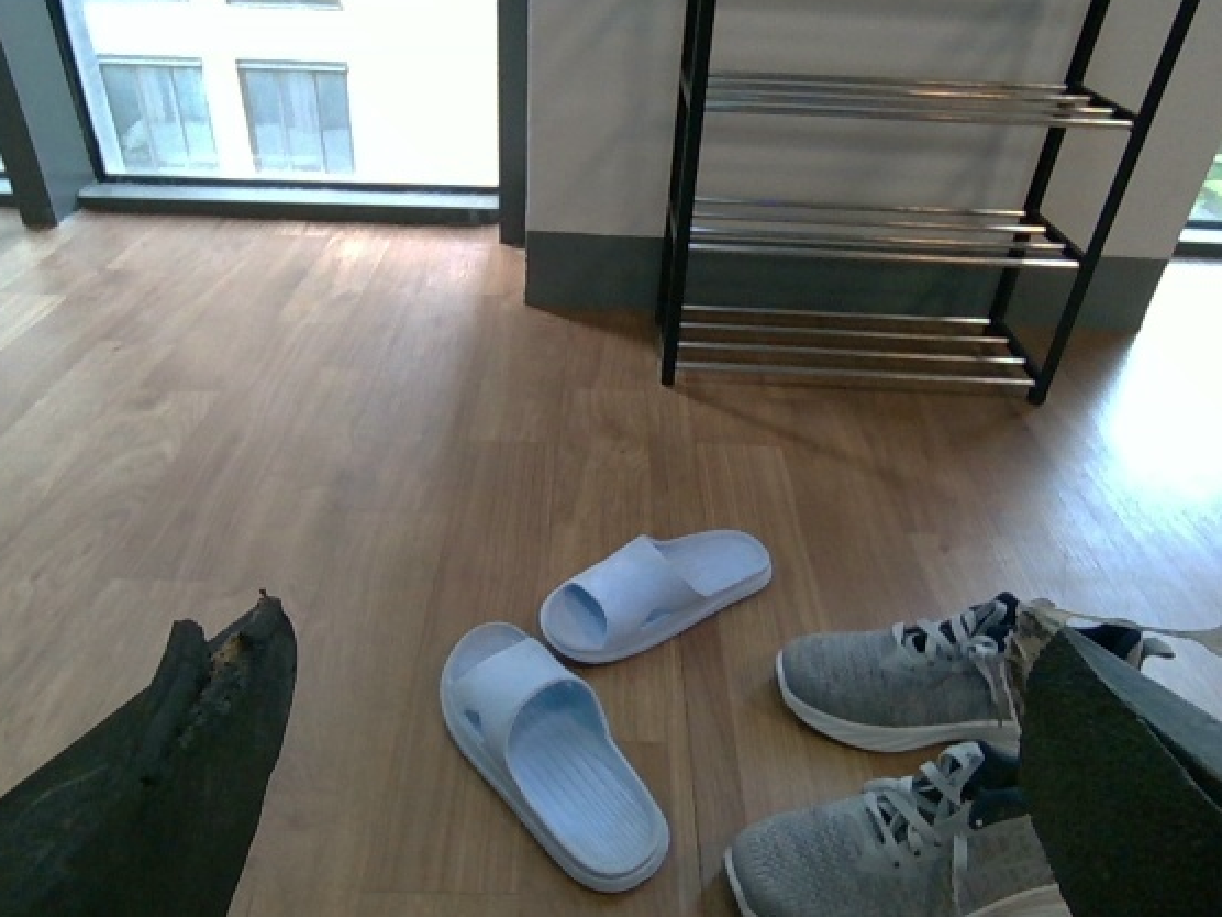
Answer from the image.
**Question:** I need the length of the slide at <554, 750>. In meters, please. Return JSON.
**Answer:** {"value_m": 0.239}

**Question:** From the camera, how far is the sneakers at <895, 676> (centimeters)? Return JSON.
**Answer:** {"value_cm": 68.1}

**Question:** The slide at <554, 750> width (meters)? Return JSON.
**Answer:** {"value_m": 0.095}

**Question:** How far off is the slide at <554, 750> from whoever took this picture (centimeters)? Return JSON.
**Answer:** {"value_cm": 64.6}

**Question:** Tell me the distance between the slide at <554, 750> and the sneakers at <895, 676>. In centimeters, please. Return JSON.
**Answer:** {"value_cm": 27.1}

